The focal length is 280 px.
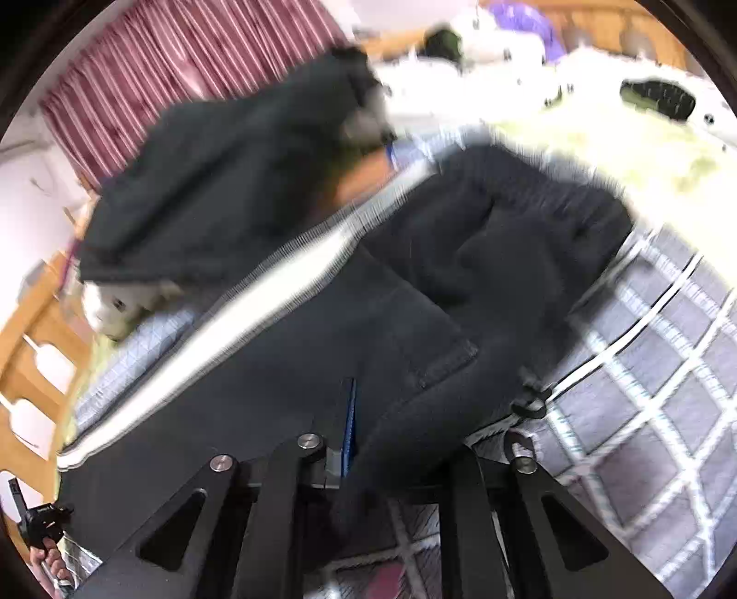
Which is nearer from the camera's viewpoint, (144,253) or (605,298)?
(605,298)

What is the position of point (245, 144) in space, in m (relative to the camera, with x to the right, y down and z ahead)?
(-0.142, -0.189, 0.252)

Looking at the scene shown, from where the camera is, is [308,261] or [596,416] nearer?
[596,416]

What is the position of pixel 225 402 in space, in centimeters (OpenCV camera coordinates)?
(-11.2, 6.7, 18.8)

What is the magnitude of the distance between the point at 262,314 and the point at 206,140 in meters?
0.24

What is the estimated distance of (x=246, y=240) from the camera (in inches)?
10.55

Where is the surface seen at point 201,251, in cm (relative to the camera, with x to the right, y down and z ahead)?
(-19.0, -6.9, 26.7)

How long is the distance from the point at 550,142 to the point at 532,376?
1.090 feet

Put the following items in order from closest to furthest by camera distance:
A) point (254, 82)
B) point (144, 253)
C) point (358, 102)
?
point (144, 253)
point (358, 102)
point (254, 82)

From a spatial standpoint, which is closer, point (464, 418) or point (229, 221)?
point (464, 418)

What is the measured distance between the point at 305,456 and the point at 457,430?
0.157 feet

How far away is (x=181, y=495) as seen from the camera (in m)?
0.05

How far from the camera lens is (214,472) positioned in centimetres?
6.1

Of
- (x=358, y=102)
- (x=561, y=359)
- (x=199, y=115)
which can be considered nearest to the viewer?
(x=561, y=359)

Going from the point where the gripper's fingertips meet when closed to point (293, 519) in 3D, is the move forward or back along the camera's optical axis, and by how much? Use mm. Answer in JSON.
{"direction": "back", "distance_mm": 80}

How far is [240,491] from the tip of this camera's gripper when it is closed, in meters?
0.08

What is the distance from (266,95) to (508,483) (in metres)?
0.40

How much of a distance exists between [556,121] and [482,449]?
1.622 feet

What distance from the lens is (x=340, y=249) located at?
0.20 m

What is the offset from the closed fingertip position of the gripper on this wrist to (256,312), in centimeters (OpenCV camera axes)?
(-9.6, -3.8, 8.9)

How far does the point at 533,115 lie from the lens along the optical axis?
358mm

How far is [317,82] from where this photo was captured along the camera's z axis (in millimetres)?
265

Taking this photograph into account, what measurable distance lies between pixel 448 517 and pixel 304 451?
4.4 cm

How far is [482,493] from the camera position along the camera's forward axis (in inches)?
2.24

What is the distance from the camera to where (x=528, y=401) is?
0.12 metres

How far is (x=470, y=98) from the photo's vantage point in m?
0.39

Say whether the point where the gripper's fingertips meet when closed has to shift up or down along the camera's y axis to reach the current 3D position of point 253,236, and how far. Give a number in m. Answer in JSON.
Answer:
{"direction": "up", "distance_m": 0.117}
